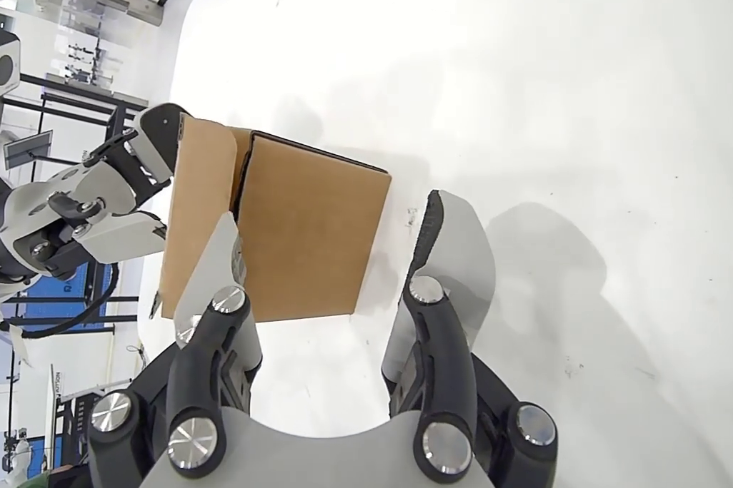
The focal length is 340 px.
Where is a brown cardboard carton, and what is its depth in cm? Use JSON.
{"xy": [306, 210], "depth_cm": 15.3}
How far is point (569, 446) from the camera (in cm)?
10.3
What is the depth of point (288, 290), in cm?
16.1
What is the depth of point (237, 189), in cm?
13.2
